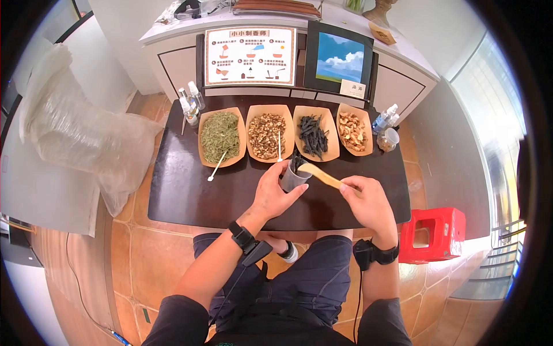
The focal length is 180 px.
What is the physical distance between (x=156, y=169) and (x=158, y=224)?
0.698 metres

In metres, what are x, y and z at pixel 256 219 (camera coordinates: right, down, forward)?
(-0.012, 0.081, 0.357)

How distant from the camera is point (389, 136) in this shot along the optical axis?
1.349 ft

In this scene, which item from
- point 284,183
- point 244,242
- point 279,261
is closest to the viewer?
point 244,242

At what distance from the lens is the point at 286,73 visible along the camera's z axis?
49.0 centimetres

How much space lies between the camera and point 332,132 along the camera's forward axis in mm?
451

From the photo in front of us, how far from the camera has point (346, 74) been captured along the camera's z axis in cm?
46.4

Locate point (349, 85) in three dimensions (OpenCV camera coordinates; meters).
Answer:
(0.297, -0.320, 0.482)

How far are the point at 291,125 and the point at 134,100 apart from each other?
1.544m

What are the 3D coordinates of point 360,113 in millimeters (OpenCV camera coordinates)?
(313, -212, 469)

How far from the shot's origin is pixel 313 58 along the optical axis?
443 millimetres

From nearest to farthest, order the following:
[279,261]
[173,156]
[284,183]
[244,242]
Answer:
[244,242] < [284,183] < [173,156] < [279,261]

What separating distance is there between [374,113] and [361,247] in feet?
1.695

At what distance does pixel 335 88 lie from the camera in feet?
1.628

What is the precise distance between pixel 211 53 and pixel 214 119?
24.8cm

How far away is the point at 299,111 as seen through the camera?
45.2 cm

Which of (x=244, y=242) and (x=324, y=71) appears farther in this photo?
(x=324, y=71)

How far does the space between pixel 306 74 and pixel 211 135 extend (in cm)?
35.4

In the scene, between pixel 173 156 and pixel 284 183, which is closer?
pixel 284 183

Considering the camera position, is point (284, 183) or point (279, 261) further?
point (279, 261)

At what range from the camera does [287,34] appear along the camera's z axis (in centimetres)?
41.0

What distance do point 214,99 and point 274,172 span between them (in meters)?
0.824

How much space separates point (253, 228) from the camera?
14.04 inches
